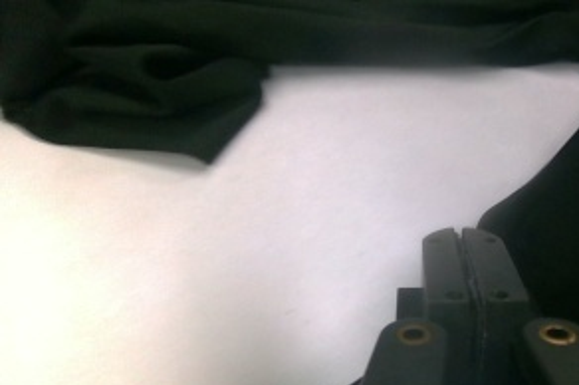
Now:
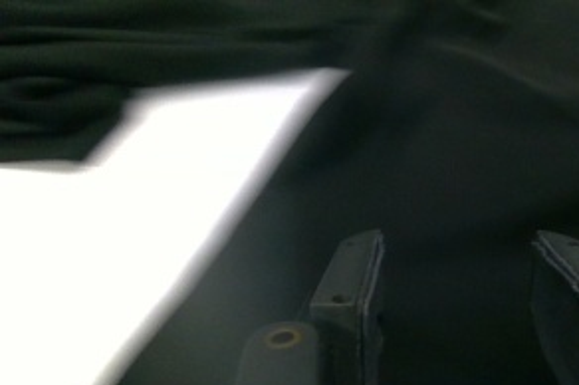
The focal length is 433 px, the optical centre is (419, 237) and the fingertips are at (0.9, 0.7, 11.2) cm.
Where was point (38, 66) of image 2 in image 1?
[158, 29]
